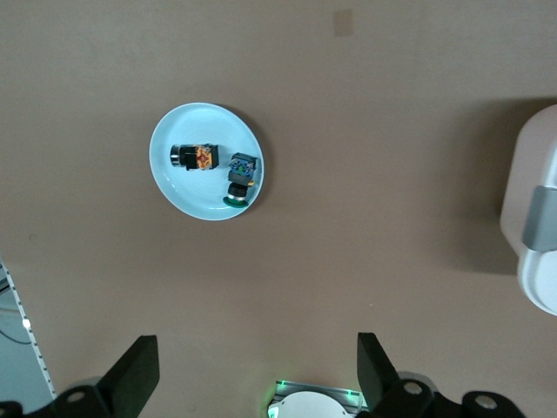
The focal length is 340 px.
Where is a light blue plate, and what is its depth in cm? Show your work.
Location: (196, 192)
Edge pixels: (207, 104), (207, 219)
Size in the image = 219 - 104 = 115 px
Real size: about 18.3 cm
Depth = focal length * real size / size in the image = 340 * 18.3 / 115 = 54.1 cm
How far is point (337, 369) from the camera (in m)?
0.65
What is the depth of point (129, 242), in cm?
62.8
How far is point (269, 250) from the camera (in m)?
0.58
